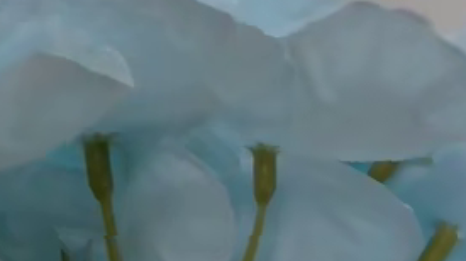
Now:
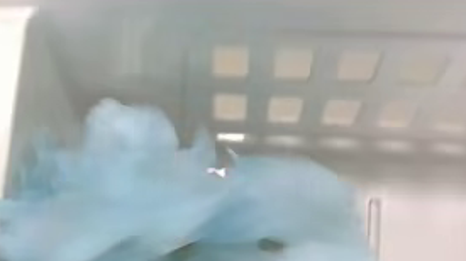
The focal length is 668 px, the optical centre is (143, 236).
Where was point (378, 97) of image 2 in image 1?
out of view
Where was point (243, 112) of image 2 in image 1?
out of view
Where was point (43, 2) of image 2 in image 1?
out of view
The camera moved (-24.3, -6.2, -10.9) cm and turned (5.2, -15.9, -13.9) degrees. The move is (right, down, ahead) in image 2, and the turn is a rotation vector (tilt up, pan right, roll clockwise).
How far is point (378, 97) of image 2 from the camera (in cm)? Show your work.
Same point in image 1: out of view, so can't triangulate
Depth by eye ≈ 28.2 cm
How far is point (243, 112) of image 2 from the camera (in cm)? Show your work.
Same point in image 1: out of view, so can't triangulate
Depth by eye ≈ 30.6 cm
